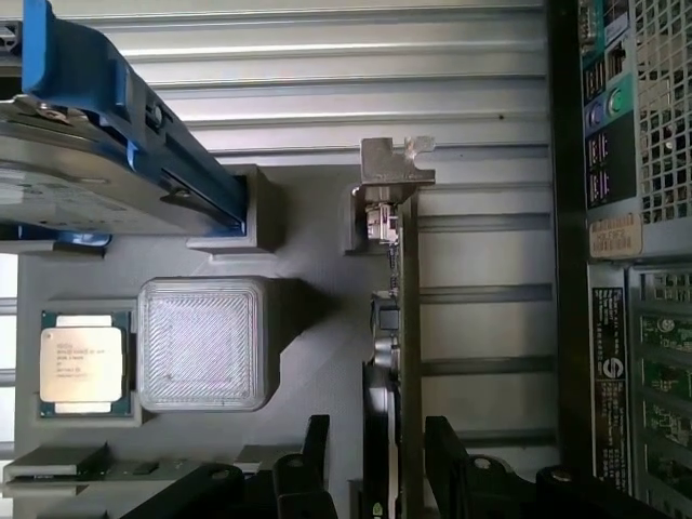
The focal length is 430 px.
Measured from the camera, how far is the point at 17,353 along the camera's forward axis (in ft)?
0.75

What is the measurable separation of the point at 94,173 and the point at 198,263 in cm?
12.1

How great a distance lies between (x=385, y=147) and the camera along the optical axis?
0.358 feet

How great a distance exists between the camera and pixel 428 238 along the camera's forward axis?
23.7 cm

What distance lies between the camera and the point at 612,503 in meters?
0.09

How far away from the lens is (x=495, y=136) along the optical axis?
23.9 cm

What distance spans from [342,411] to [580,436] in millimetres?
122

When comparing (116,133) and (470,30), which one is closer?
(116,133)

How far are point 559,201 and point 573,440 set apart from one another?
0.12 meters

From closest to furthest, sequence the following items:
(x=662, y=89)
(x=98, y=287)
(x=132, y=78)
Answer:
(x=132, y=78)
(x=662, y=89)
(x=98, y=287)

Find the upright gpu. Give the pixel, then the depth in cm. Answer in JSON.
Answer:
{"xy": [409, 314], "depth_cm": 16.4}

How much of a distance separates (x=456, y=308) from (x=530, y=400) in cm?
6.4

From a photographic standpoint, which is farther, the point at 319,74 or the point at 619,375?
the point at 319,74

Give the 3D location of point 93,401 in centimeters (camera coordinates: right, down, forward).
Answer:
(-12.6, 6.9, 21.2)

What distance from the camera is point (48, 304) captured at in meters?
0.22

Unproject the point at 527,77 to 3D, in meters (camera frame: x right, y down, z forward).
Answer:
(0.104, -0.107, 0.240)

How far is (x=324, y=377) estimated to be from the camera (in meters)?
0.23

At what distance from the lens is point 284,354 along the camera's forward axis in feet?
0.75
